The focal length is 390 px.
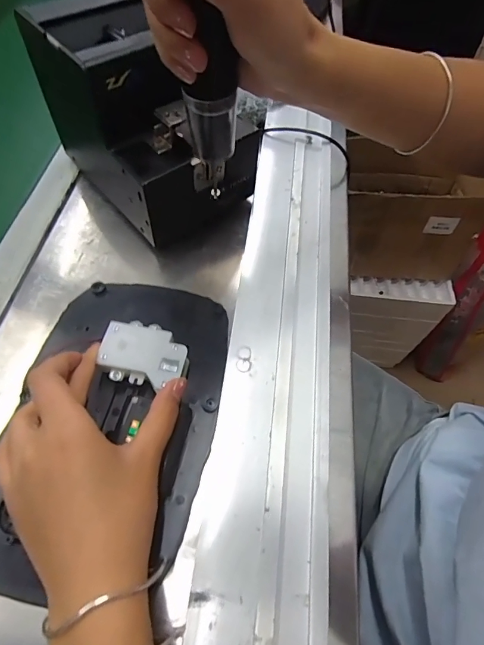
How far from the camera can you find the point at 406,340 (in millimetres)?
1020

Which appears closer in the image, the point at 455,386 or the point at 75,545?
the point at 75,545

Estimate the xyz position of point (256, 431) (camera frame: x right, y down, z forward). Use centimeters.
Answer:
(1.0, 7.4, 26.6)

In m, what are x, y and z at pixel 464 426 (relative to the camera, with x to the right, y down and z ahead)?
(0.223, 0.104, 0.396)

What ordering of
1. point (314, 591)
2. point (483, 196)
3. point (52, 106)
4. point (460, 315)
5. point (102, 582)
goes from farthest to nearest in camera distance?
point (460, 315) > point (483, 196) > point (52, 106) > point (314, 591) > point (102, 582)

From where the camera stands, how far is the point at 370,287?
0.924 meters

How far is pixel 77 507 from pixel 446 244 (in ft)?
2.786

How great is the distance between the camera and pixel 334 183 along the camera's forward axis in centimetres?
46.8

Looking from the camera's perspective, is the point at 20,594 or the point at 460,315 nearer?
the point at 20,594

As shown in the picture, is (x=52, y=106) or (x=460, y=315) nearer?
(x=52, y=106)

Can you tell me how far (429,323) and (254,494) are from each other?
84.6 cm

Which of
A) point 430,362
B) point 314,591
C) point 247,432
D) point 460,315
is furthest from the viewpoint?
point 430,362

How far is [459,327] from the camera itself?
98.4cm

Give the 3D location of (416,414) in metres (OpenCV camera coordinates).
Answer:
(0.205, 0.108, 0.462)

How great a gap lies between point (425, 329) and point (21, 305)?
0.910 metres

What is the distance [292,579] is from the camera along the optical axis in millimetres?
222

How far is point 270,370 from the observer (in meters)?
0.288

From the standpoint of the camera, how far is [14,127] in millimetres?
732

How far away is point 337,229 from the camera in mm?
403

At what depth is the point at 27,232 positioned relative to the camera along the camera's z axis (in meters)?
0.388

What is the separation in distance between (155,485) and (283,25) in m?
0.259

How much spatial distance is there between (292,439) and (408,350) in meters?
0.885

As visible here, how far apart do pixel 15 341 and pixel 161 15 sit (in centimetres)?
25.7
